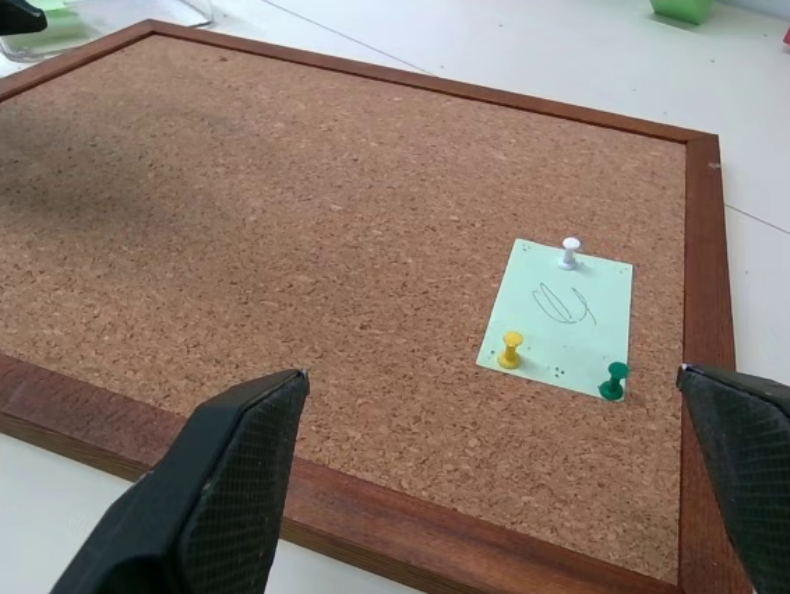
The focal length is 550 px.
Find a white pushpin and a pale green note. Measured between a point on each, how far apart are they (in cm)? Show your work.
White pushpin: at (568, 243), depth: about 21.7 cm
Pale green note: at (568, 313), depth: about 20.6 cm
Difference in the image plane: about 2.8 cm
Depth difference = 21.7 - 20.6 = 1.1 cm
Straight-line distance = sqrt(difference in the image plane^2 + depth difference^2) = sqrt(2.8^2 + 1.1^2) = 3.0 cm
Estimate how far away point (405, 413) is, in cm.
17.0
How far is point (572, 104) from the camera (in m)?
0.364
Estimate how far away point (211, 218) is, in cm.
22.9
